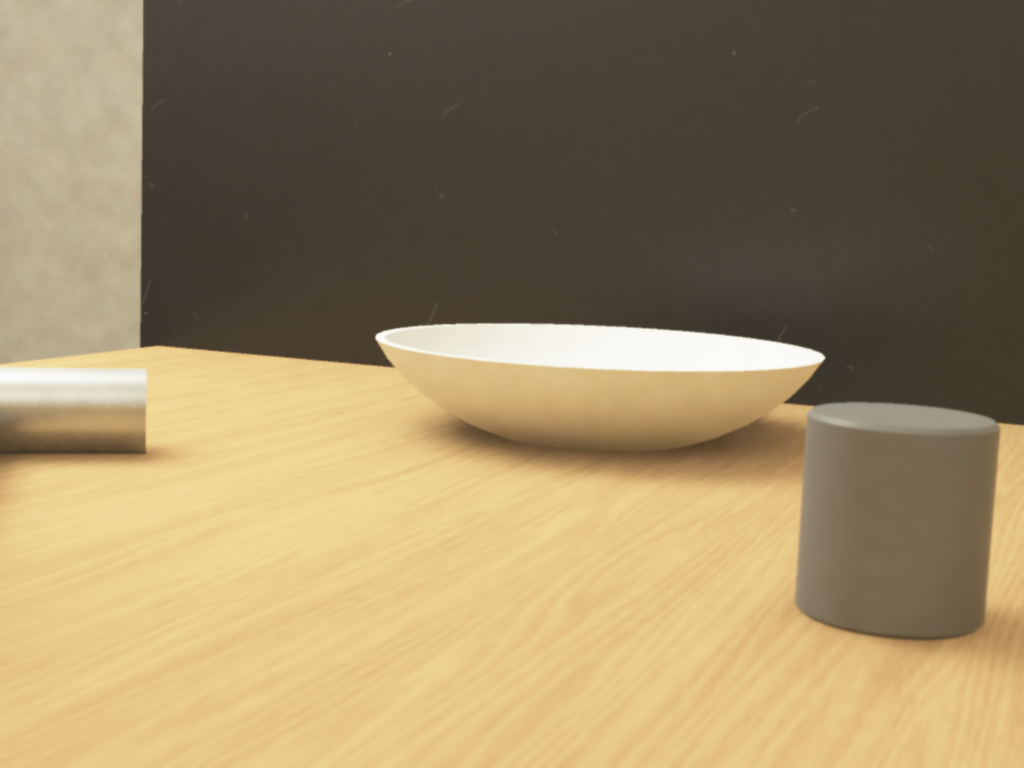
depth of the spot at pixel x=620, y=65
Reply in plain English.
66.2 centimeters from the camera.

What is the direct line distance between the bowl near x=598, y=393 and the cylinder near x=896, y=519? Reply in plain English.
~18.2 centimeters

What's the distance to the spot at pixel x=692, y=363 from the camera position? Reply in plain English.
The spot at pixel x=692, y=363 sits about 59.1 centimeters away.

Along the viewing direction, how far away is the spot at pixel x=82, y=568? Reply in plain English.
Maybe 31.8 centimeters.

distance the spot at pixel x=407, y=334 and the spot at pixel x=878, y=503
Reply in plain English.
That's roughly 30.0 centimeters.

